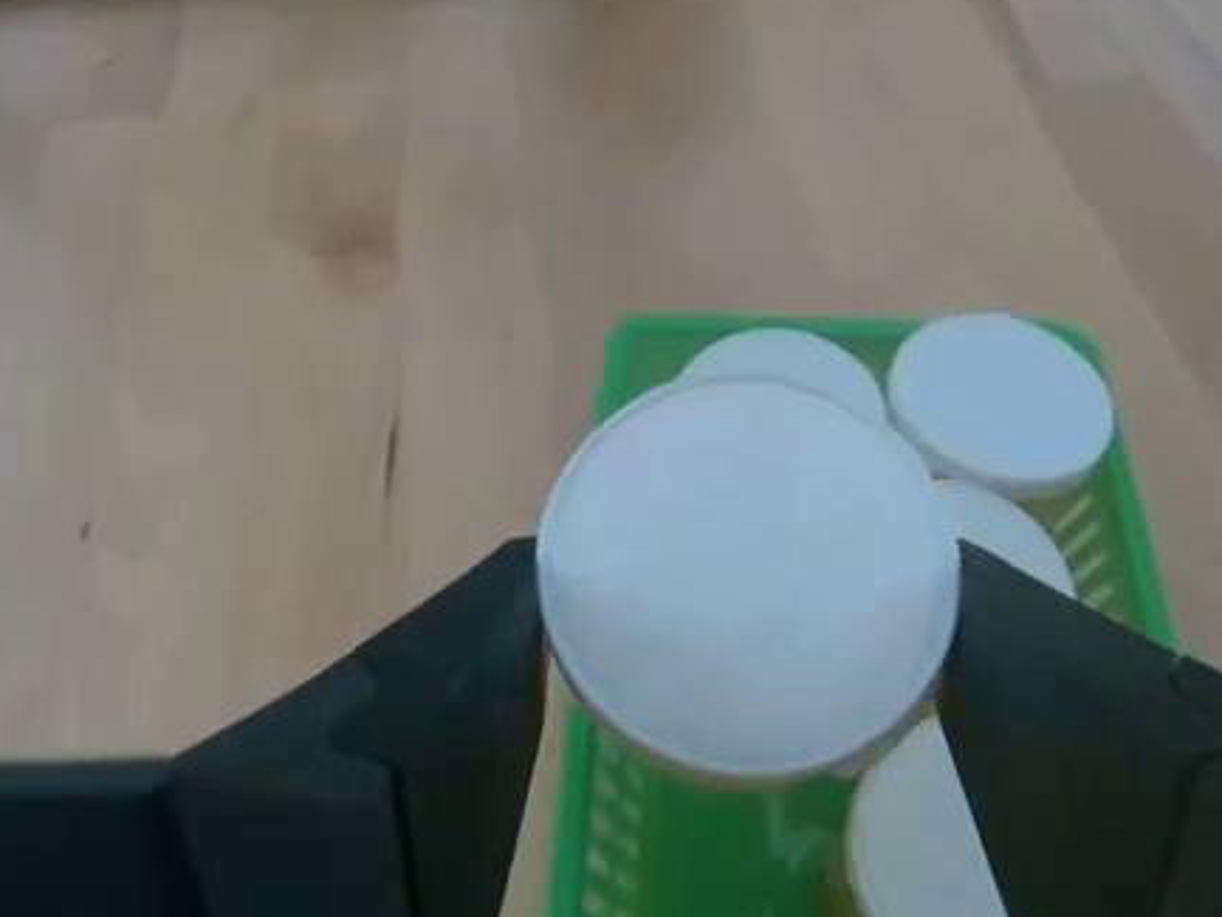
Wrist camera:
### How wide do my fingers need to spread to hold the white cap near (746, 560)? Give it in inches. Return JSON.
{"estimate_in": 1.8}

